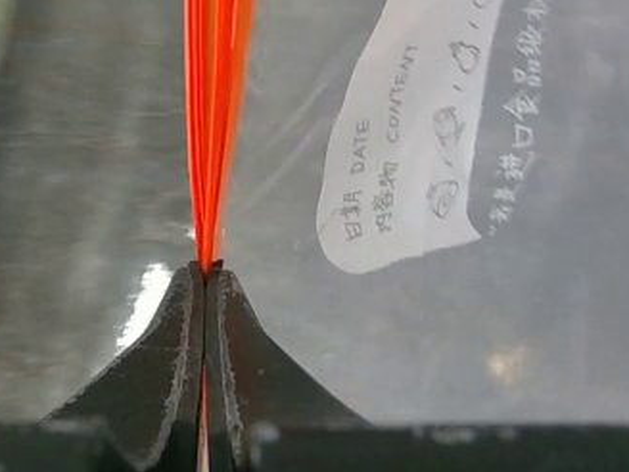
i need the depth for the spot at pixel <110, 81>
~374 millimetres
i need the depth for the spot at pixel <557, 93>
~335 millimetres
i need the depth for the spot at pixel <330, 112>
~354 millimetres
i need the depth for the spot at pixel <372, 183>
~351 millimetres
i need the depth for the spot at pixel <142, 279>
~372 millimetres
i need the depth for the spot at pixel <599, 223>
~333 millimetres
